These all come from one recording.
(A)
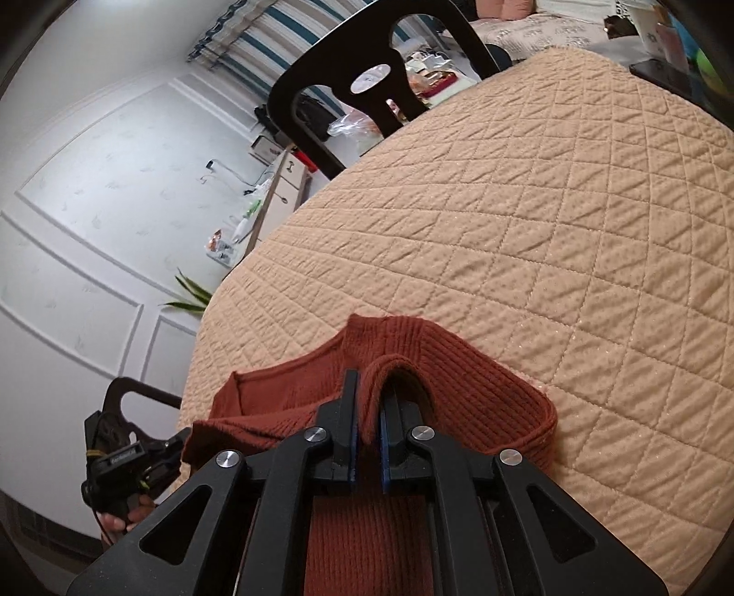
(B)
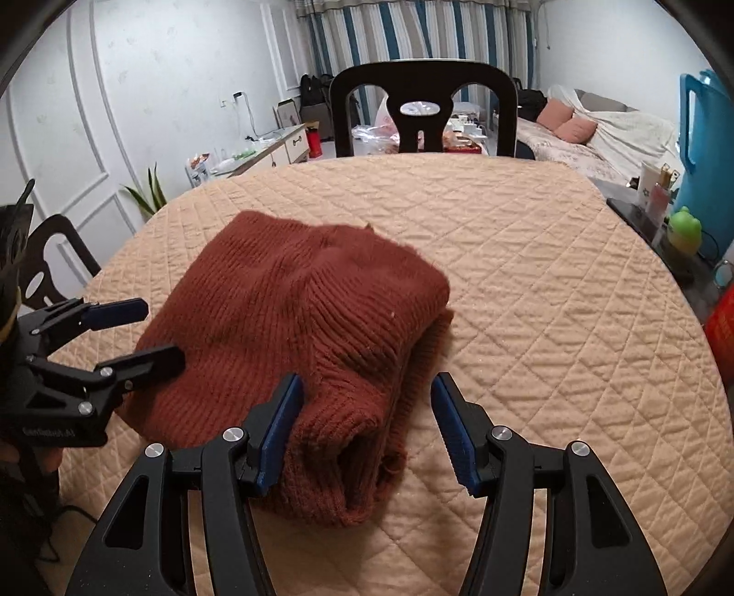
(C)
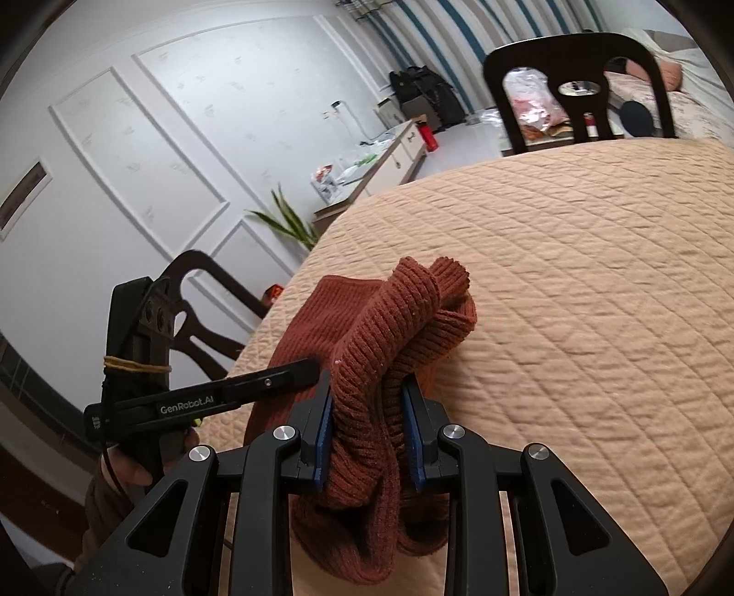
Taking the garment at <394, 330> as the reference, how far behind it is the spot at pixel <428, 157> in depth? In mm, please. 2453
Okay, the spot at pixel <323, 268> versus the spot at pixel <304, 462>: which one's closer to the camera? spot at pixel <304, 462>
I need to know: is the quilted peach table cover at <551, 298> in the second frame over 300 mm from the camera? No
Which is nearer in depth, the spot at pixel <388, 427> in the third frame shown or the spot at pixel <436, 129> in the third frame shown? spot at pixel <388, 427> in the third frame shown
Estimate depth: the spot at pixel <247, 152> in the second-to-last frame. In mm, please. 1795
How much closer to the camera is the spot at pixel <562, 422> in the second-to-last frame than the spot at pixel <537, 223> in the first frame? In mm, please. 25
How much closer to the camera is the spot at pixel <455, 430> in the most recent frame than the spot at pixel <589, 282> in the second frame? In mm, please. 99
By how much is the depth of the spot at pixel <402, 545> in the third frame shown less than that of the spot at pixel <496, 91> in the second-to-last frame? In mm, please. 280
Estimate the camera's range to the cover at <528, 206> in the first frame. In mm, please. 148
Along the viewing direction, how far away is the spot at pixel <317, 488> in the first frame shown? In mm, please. 68
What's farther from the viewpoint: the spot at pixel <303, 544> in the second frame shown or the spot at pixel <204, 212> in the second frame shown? spot at pixel <204, 212> in the second frame shown
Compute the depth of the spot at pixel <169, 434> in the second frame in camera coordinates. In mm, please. 99
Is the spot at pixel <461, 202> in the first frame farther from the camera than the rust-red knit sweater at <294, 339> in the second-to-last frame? Yes
